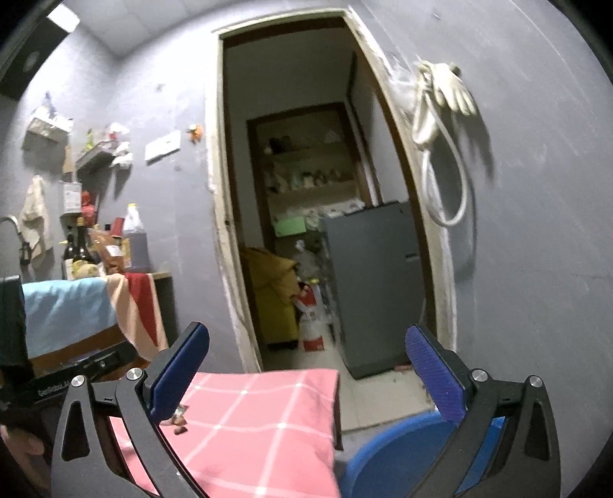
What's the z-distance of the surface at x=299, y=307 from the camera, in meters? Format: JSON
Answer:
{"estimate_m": 1.666}
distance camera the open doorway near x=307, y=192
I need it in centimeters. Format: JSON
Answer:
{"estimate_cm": 201.9}
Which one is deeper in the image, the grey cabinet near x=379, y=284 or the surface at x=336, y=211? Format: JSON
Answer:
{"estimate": "surface at x=336, y=211"}
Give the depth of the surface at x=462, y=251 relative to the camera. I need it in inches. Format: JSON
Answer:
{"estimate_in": 26.8}
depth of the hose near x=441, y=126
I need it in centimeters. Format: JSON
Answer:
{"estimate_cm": 54.3}
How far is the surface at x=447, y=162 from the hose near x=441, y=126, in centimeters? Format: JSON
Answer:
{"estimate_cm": 15.6}
